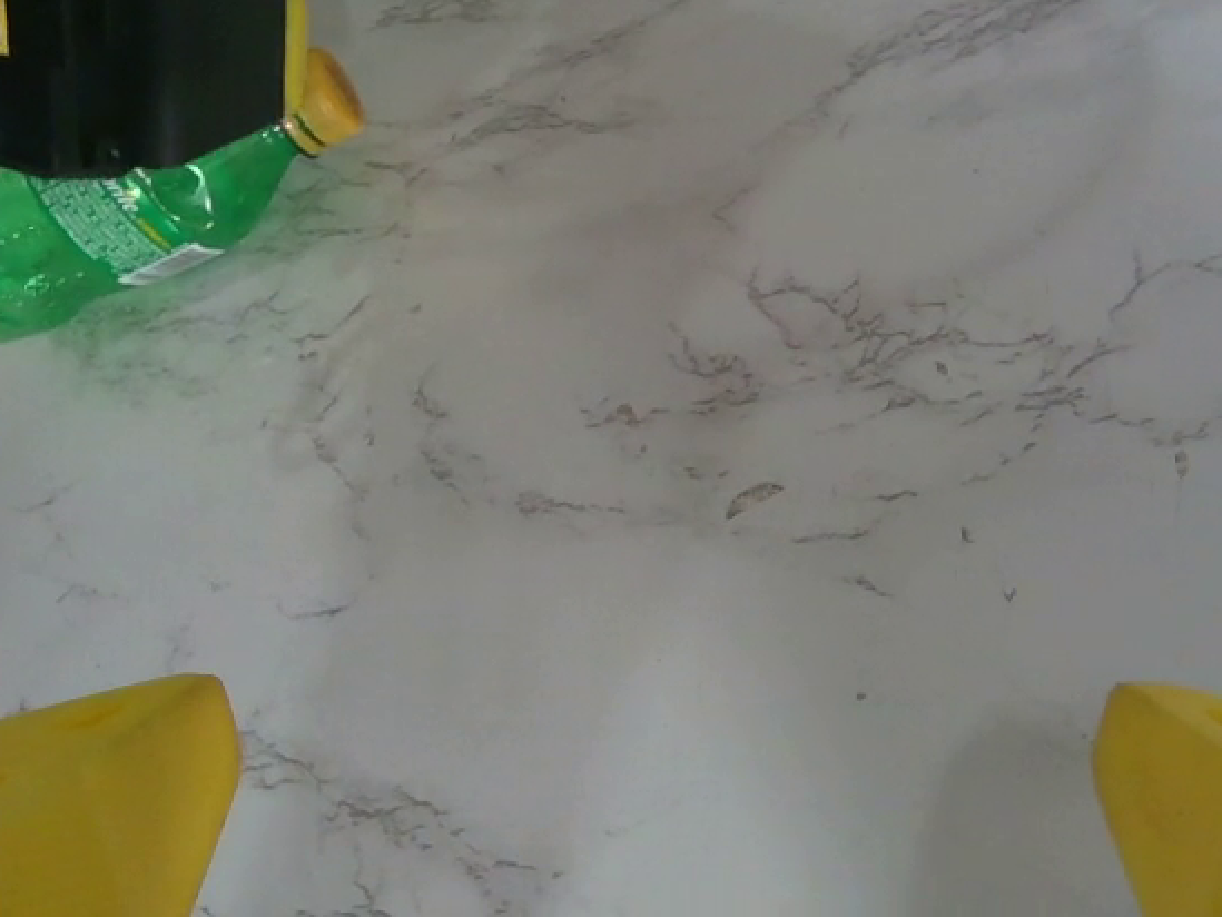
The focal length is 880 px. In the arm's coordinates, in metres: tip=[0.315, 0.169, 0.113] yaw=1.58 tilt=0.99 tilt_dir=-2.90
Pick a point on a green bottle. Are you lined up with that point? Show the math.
Green bottle: pixel (41, 248)
Spot straight below the gripper: (833, 804)
Offset right in the image ≈ -0.229 m
Offset up in the image ≈ 0.159 m
Image right, in the arm's axes = (cos(yaw), sin(yaw)) = (cos(1.58), sin(1.58)) = (-0.009, 1.000)
Image up, in the arm's axes = (-sin(yaw), cos(yaw)) = (-1.000, -0.009)
Move = offset right * image right + offset up * image up = -0.229 * (-0.009, 1.000) + 0.159 * (-1.000, -0.009) = (-0.157, -0.230) m
Target = tip + move = (0.315, 0.169) + (-0.157, -0.230) = (0.158, -0.061) m
Length of the move = sqrt((-0.157)^2 + (-0.230)^2) = 0.278 m
Lined up (within 0.02 m)? 0.278 >= 0.02, so no
